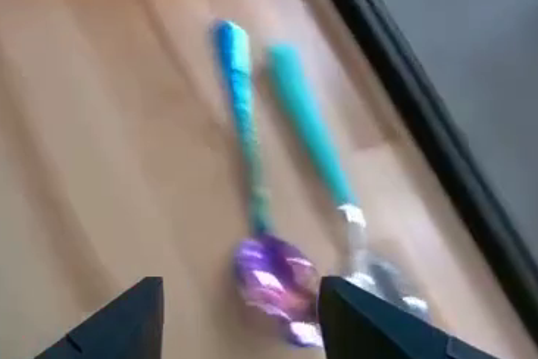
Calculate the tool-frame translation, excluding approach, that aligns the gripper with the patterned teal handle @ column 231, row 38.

0.004 m right, then 0.059 m up

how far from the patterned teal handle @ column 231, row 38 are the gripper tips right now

0.233 m

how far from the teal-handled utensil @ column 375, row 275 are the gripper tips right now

0.177 m

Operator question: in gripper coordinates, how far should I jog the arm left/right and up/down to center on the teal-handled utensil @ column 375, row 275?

0.082 m right, then 0.064 m down

